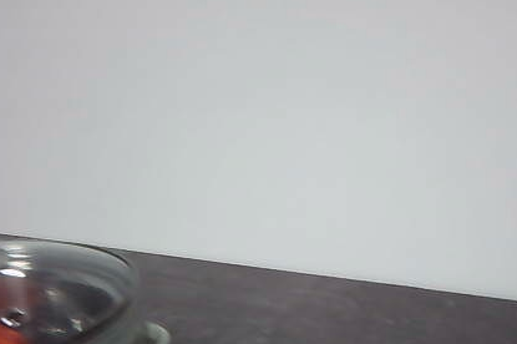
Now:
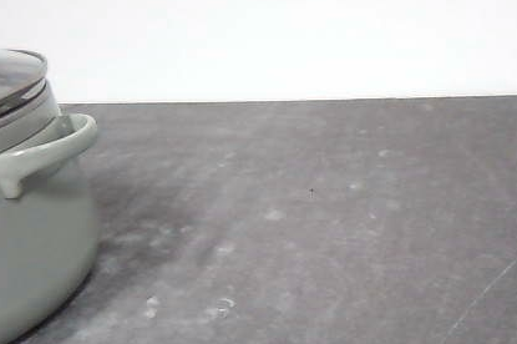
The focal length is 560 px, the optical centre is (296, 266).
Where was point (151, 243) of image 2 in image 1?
out of view
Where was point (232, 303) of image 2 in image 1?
out of view
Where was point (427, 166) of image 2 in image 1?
out of view
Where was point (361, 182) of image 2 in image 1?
out of view
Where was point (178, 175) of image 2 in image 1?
out of view
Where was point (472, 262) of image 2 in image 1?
out of view
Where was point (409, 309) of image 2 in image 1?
out of view
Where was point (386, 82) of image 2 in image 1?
[415, 273]
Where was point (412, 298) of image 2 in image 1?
out of view
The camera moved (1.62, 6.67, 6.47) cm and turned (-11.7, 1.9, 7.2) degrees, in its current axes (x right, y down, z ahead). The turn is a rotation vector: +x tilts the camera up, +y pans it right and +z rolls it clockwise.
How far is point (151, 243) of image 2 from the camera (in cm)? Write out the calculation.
Match in image 1: out of view, so can't triangulate
Estimated depth ≈ 45.8 cm
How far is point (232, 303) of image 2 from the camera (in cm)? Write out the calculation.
Match in image 1: out of view, so can't triangulate
Estimated depth ≈ 37.6 cm
